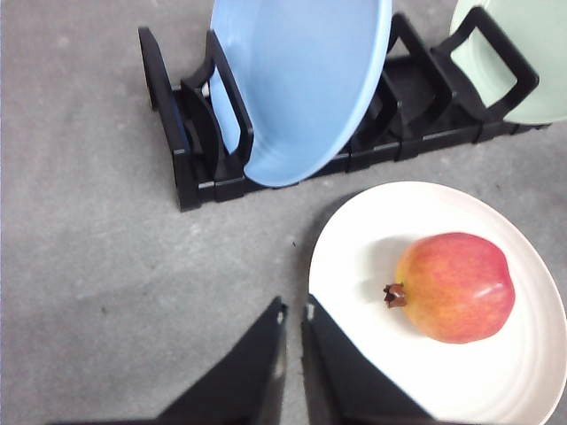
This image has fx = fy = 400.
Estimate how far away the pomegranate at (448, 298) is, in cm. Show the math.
Real size ≈ 7.8 cm
Edge pixels: (431, 337), (478, 236)
Size in pixels = sqrt((478 - 431)^2 + (337 - 236)^2) = 111 px
Distance = focal length * real size / size in pixels = 400 * 7.8 / 111 = 28.1 cm
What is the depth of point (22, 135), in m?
0.332
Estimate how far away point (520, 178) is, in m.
0.409
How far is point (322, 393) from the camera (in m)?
0.081
